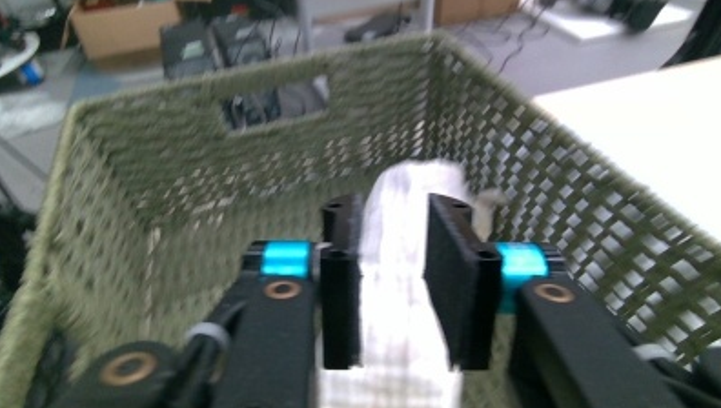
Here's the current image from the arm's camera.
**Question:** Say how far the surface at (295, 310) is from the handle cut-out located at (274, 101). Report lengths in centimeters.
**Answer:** about 168.7 cm

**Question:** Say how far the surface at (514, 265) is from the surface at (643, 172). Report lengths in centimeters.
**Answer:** about 36.2 cm

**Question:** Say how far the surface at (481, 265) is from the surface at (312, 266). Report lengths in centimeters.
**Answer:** about 3.3 cm

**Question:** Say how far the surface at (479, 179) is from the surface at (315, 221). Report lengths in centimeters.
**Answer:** about 13.0 cm

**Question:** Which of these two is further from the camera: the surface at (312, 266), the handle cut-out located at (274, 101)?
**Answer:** the handle cut-out located at (274, 101)

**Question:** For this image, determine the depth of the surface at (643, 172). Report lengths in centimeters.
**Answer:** about 35.8 cm

